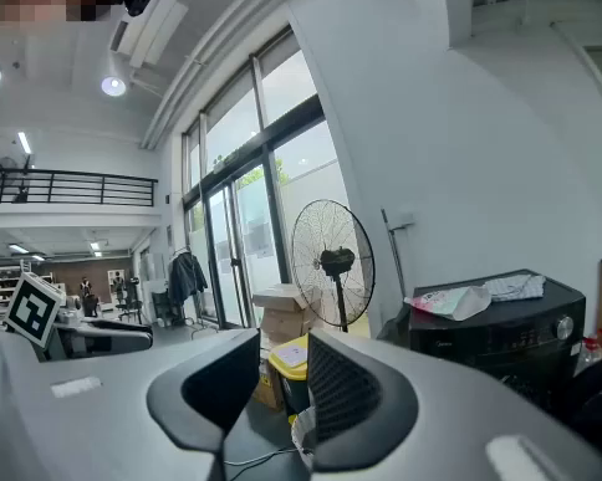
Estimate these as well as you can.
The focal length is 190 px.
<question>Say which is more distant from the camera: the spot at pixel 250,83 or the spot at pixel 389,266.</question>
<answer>the spot at pixel 250,83</answer>
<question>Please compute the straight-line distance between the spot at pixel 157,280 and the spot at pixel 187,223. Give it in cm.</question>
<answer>approximately 150 cm</answer>
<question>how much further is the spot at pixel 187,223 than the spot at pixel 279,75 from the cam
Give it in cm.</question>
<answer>approximately 152 cm</answer>
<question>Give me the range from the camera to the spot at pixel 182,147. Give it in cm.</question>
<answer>approximately 370 cm</answer>
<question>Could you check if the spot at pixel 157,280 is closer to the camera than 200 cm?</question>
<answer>no</answer>
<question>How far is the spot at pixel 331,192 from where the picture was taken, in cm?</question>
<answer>approximately 181 cm</answer>
